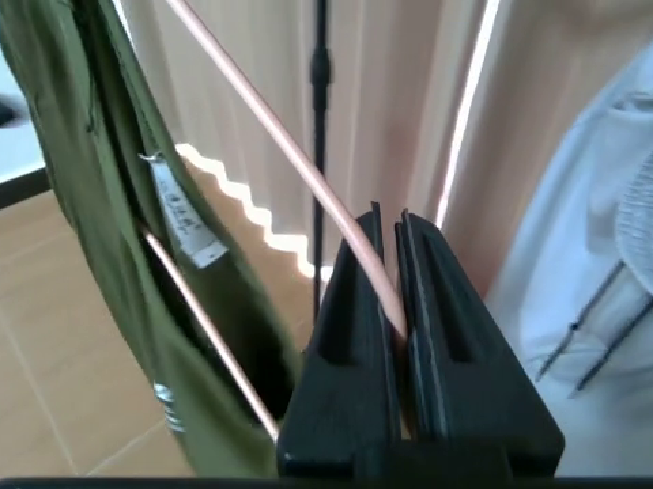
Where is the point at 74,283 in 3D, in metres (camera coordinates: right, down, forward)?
(-0.794, 0.123, 1.458)

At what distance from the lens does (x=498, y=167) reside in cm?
71.0

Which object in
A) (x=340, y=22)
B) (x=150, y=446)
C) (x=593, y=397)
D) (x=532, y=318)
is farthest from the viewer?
(x=150, y=446)

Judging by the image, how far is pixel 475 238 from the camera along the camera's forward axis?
832 millimetres

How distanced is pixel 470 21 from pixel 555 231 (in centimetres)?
31.5

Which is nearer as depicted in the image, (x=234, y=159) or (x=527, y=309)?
(x=527, y=309)

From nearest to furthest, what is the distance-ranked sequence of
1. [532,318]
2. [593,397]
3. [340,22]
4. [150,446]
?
[593,397] → [532,318] → [340,22] → [150,446]

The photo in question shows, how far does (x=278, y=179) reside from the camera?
48.08 inches

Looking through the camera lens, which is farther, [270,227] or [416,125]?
[270,227]

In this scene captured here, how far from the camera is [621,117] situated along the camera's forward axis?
42.7 cm

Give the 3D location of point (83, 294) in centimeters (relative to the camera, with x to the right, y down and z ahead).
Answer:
(-74.8, 15.5, 142.6)

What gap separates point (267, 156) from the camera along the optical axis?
3.987ft

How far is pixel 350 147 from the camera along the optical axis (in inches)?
36.89

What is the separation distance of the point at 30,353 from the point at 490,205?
50.93 inches

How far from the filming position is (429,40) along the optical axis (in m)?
0.693

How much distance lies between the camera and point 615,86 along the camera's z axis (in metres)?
0.472

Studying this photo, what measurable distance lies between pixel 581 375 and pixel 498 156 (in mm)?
384

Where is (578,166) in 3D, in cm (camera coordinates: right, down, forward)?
(31.2, -9.7, 52.7)

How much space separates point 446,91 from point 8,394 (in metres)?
1.319

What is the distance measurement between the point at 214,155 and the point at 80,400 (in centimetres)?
77.9

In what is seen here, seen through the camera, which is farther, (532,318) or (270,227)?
(270,227)

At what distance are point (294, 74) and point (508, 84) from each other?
48.9cm

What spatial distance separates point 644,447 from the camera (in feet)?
1.019
